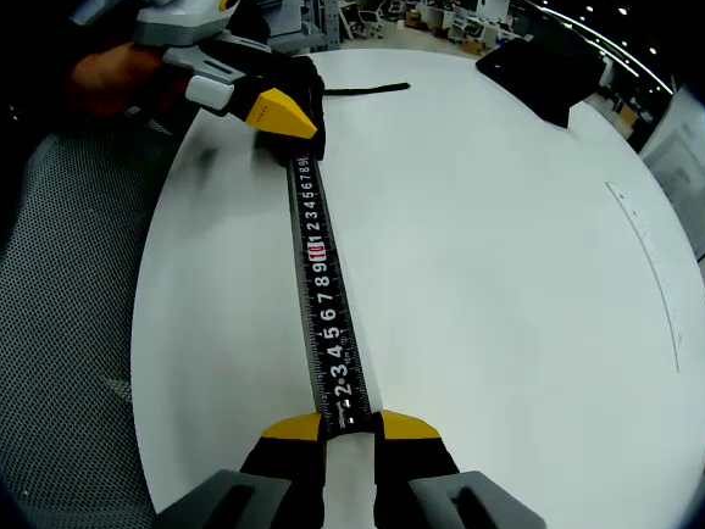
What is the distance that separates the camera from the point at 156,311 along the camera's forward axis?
149mm

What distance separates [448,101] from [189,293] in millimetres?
340

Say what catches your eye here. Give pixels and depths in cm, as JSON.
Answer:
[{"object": "blade", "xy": [321, 282], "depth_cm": 13.9}]

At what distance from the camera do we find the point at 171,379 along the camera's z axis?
0.415ft

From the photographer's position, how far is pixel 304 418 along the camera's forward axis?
0.090 metres

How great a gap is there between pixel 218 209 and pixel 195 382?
13.3cm

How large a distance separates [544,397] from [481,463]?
0.194ft

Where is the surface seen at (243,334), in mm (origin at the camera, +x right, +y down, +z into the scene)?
(-66, 41, 141)

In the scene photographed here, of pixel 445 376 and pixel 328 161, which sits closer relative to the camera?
pixel 445 376

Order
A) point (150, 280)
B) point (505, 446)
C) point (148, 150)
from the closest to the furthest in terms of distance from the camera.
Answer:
1. point (505, 446)
2. point (150, 280)
3. point (148, 150)

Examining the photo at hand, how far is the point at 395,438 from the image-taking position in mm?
78

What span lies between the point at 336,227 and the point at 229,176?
0.387 ft

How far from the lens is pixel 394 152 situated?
21.1 cm

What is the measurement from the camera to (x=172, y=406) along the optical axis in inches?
4.65

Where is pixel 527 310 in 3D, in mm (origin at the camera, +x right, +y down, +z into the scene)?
(117, 28, 142)

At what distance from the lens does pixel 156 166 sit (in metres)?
0.231

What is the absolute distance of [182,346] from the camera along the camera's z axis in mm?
137

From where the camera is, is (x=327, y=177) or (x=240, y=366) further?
(x=327, y=177)
